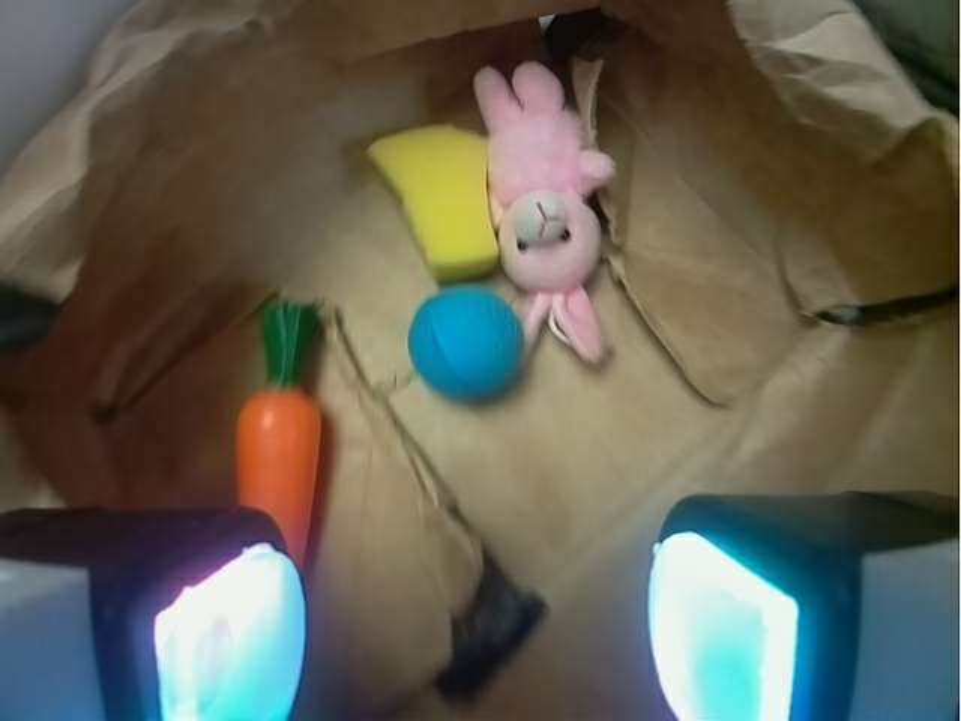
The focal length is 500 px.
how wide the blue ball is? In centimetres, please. 3.9
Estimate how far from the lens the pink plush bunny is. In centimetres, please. 16.3
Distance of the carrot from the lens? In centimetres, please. 17.3
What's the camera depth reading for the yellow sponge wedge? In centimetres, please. 17.9
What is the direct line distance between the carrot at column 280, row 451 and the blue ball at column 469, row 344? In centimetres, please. 7.6
